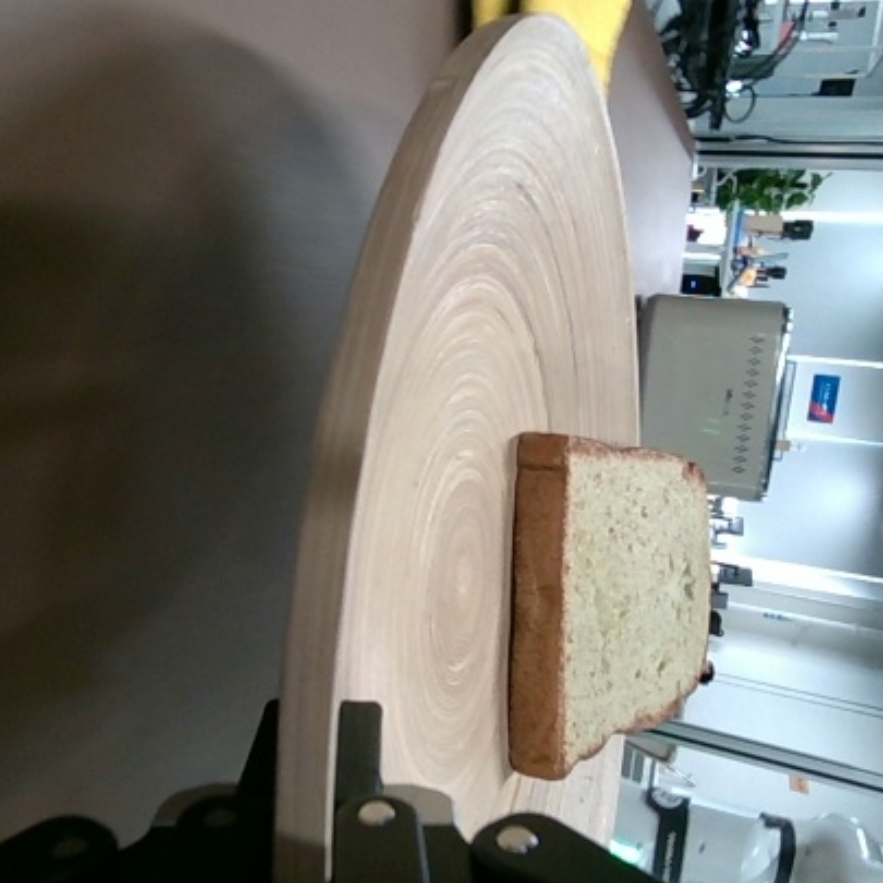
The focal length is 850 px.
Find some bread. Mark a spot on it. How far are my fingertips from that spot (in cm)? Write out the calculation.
Where the fingertips would meet: at (322, 749), depth ≈ 16.4 cm
Bread: at (609, 644), depth ≈ 30.3 cm
Ahead = object depth - fingertip depth = 30.3 - 16.4 = 13.9 cm
Right of the fingertips ≈ 9.4 cm
Down from the fingertips ≈ 1.5 cm
Distance = sqrt(ahead^2 + right^2 + down^2) = sqrt(13.9^2 + 9.4^2 + 1.5^2) = 16.8 cm
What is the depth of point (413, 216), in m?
0.135
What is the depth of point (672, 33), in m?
1.036
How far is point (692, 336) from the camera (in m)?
1.028
